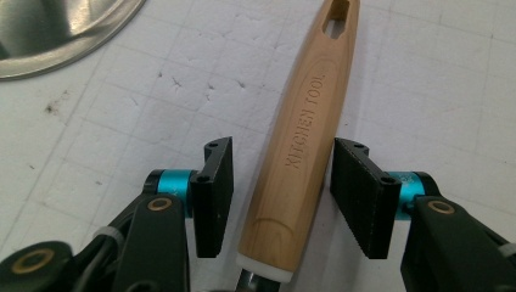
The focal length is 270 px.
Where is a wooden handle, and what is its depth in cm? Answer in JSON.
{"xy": [287, 191], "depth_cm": 9.1}
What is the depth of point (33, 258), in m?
0.050
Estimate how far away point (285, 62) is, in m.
0.123
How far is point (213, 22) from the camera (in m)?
0.129
